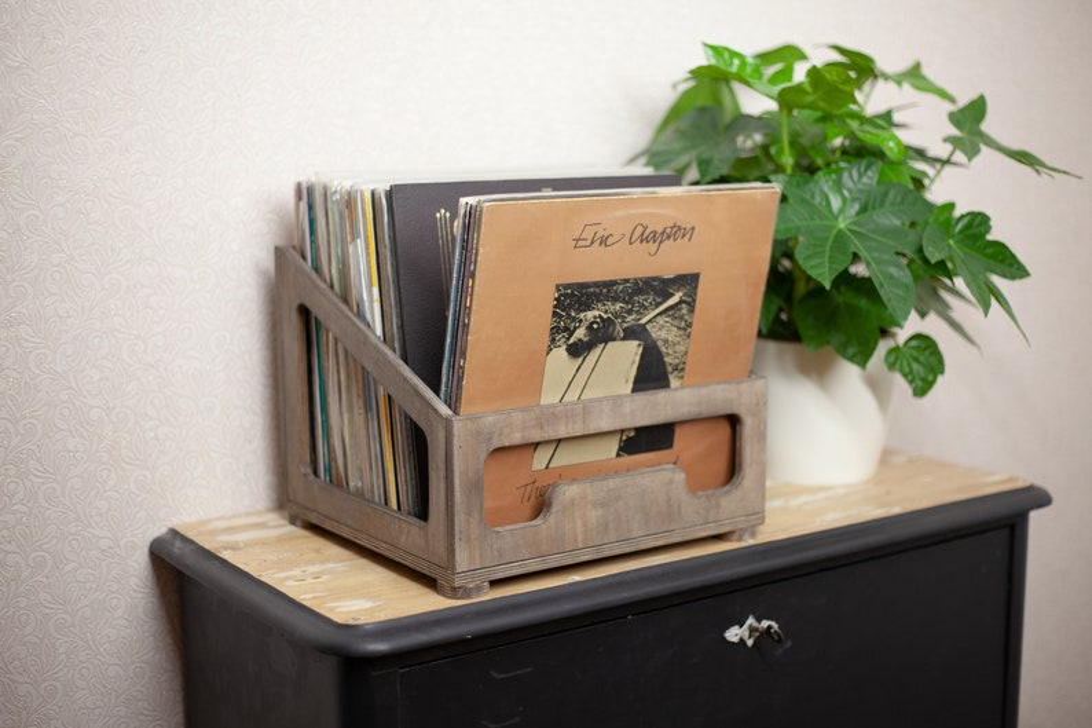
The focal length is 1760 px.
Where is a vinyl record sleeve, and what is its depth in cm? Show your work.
Position in the image: (623, 286)
Edges: (458, 413), (777, 196)
Size in the image = √((777 − 458)² + (413 − 196)²) = 386 px
Actual size ≈ 34.2 cm
Depth = focal length × actual size / size in the image = 1760 × 34.2 / 386 = 155.9 cm
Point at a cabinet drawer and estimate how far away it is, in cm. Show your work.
Position in the image: (799, 680)
Edges: (403, 701), (1006, 622)
Size in the image = √((1006 − 403)² + (701 − 622)²) = 608 px
Actual size ≈ 58.4 cm
Depth = focal length × actual size / size in the image = 1760 × 58.4 / 608 = 169.1 cm
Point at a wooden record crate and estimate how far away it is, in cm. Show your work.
Position in the image: (471, 445)
Edges: (285, 420), (763, 515)
Size in the image = √((763 − 285)² + (515 − 420)²) = 487 px
Actual size ≈ 43.9 cm
Depth = focal length × actual size / size in the image = 1760 × 43.9 / 487 = 158.7 cm
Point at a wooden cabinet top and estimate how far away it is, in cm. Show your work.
Position in the image: (400, 589)
Edges: (160, 555), (1040, 493)
Size in the image = √((1040 − 160)² + (555 − 493)²) = 882 px
Actual size ≈ 83.4 cm
Depth = focal length × actual size / size in the image = 1760 × 83.4 / 882 = 166.4 cm
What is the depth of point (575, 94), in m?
1.951
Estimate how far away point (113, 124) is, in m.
1.667
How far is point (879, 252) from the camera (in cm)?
172.4
